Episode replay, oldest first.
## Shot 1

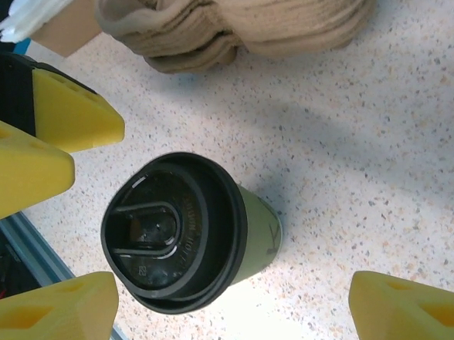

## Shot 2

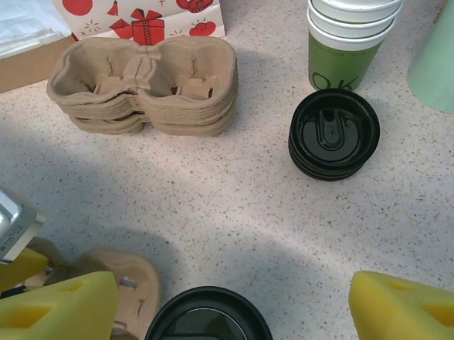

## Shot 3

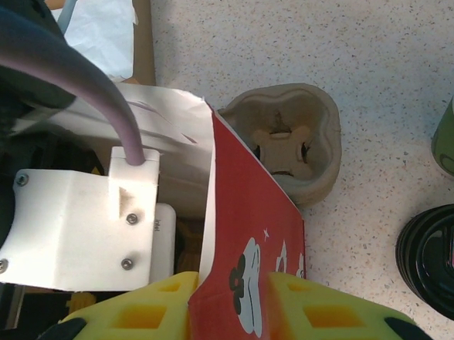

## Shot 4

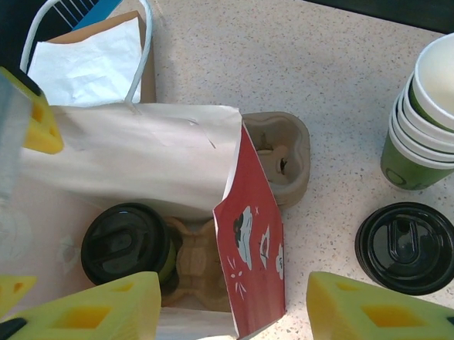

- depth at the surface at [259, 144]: 37.3 cm
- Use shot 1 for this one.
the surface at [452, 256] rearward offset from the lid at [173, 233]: 3.6 cm
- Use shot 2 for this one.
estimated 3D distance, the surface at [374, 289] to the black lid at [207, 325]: 14.4 cm
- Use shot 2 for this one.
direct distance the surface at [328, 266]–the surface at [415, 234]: 9.8 cm
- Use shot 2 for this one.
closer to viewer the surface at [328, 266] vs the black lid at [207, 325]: The black lid at [207, 325]
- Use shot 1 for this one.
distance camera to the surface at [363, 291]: 8.3 cm
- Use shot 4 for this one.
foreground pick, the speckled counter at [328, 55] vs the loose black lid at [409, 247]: The loose black lid
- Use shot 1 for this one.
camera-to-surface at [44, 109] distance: 18.7 cm
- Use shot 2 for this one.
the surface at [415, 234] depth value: 31.0 cm
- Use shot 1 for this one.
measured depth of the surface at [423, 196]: 20.4 cm
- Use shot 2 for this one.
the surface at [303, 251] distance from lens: 31.8 cm
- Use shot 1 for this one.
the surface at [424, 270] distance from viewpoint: 19.6 cm
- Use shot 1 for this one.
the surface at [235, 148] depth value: 28.6 cm
